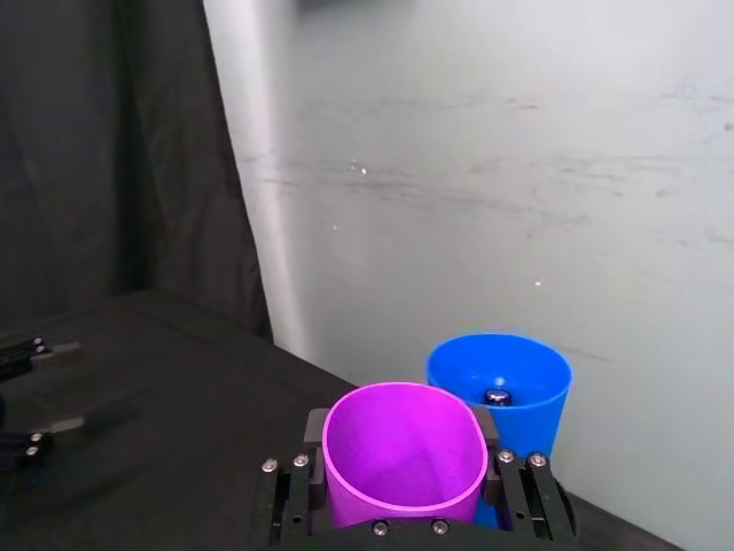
Question: Camera distance of pixel [88, 188]? [centimetres] Number only.
Answer: 73.3

Question: Give me the depth of pixel [553, 18]. [centimetres] Number only.
Answer: 52.3

Question: Need depth of pixel [349, 156] from the camera. [centimetres] Number only.
Answer: 80.6

Question: Relative to the camera, is pixel [583, 284] nearer than pixel [174, 113]? Return a boolean.
Answer: true

Question: How far is it from pixel [420, 187] over to pixel [88, 188]? [centimetres] Number only.
Answer: 54.0

Question: Find the depth of pixel [450, 328]. [centimetres] Number only.
Answer: 77.6

